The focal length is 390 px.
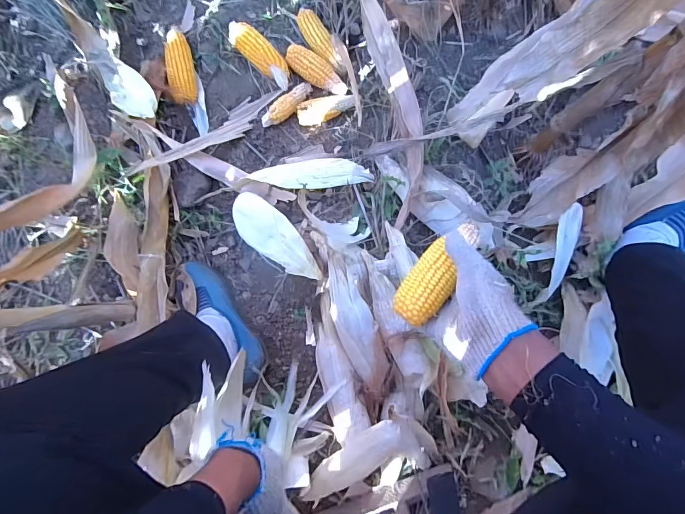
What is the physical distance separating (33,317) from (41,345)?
0.37m

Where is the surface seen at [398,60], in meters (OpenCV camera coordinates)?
(0.087, -0.303, 0.581)

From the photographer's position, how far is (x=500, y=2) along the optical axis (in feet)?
2.47

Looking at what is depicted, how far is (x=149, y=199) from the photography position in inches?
28.28

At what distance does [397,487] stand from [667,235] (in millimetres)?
549

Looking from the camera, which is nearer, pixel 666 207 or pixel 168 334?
pixel 168 334

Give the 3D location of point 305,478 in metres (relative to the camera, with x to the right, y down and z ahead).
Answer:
(-0.052, 0.316, 0.590)

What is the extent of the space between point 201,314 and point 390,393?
1.034 ft

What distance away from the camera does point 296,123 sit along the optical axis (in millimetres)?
727

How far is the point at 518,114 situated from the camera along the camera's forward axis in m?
0.73

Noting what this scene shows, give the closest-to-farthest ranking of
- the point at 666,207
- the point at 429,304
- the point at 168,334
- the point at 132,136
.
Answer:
the point at 429,304 → the point at 168,334 → the point at 666,207 → the point at 132,136

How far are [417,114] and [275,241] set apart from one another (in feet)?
1.02

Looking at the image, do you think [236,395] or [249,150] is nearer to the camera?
[236,395]

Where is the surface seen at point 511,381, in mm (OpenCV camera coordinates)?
(136, 99, 322)

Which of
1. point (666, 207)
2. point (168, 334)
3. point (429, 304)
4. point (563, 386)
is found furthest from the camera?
point (666, 207)

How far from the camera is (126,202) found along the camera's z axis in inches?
29.59

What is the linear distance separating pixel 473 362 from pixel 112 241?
650 mm

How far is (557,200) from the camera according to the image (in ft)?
1.79

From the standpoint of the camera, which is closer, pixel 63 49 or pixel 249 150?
pixel 249 150

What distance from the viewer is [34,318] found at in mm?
453

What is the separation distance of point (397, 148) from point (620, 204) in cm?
33.6

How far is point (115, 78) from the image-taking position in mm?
754

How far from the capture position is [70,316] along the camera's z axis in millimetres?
503
